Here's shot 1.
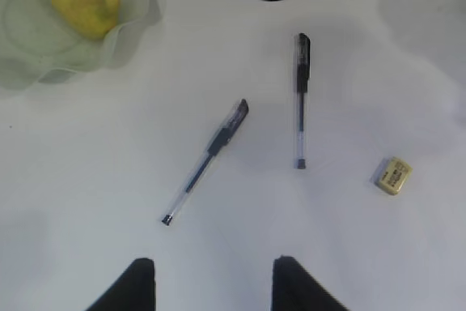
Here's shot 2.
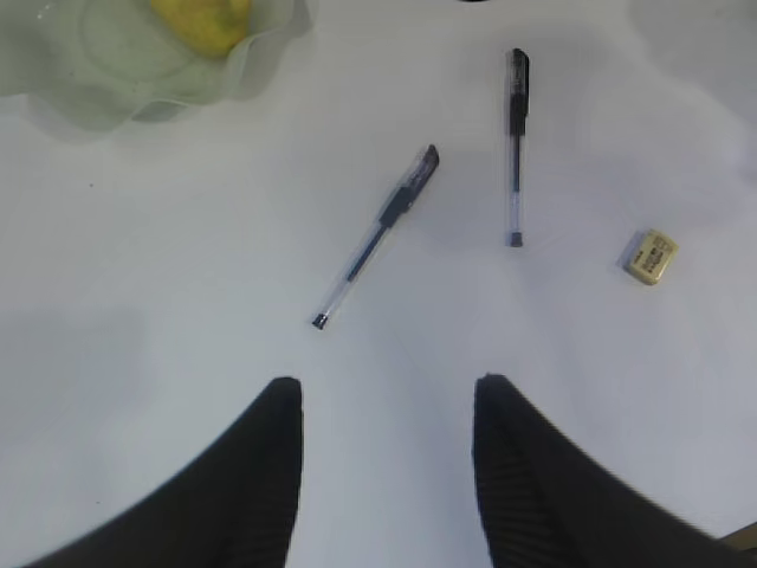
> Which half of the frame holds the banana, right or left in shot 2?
left
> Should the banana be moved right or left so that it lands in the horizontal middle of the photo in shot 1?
right
